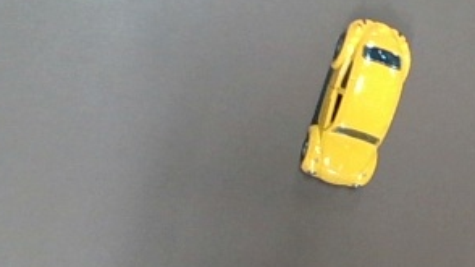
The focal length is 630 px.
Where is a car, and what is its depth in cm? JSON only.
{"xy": [356, 102], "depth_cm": 38.4}
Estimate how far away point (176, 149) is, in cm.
40.3
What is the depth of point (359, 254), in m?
0.45
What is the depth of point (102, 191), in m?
0.40
